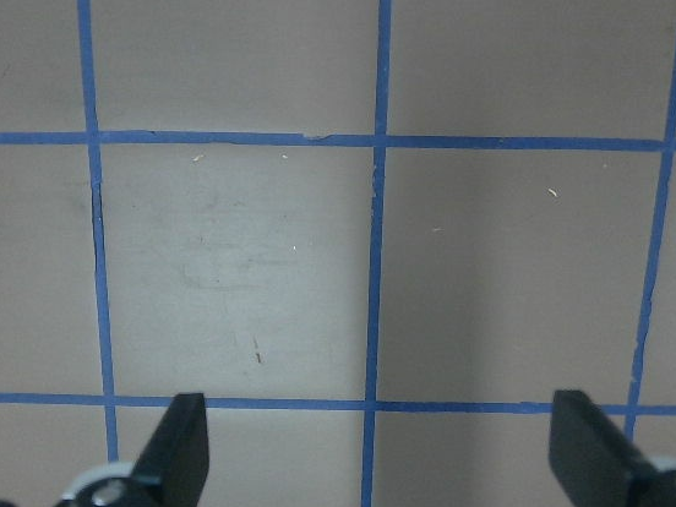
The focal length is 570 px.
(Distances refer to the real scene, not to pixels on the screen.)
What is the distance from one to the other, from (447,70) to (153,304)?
0.321m

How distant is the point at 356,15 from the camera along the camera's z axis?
0.459 metres

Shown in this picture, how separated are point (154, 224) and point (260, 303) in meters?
0.113

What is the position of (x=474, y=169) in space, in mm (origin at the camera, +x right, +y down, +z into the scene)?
(115, -71, 483)

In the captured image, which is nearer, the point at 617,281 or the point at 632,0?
the point at 632,0

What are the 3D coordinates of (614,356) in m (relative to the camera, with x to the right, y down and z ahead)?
(0.249, 0.094, 0.516)

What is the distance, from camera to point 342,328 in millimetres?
512

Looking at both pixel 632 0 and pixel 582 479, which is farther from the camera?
pixel 632 0

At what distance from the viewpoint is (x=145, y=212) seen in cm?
49.2

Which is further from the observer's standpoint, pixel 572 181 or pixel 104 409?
pixel 104 409

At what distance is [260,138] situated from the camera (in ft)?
1.573

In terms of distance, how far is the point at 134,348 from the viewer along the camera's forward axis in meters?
0.516

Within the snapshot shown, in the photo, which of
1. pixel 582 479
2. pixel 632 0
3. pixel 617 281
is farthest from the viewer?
pixel 617 281

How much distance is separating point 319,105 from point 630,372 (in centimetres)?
36.6

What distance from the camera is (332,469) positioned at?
1.768 feet

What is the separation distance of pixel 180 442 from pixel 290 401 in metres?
0.417

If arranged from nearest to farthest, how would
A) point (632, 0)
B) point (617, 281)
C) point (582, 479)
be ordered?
1. point (582, 479)
2. point (632, 0)
3. point (617, 281)

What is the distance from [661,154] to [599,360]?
18.6 cm

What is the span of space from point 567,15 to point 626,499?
442 mm

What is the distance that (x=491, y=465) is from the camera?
53.8 centimetres

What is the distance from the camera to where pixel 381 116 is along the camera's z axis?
1.558ft

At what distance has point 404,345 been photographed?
51.4 centimetres

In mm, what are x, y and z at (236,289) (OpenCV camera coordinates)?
(-89, 32, 505)
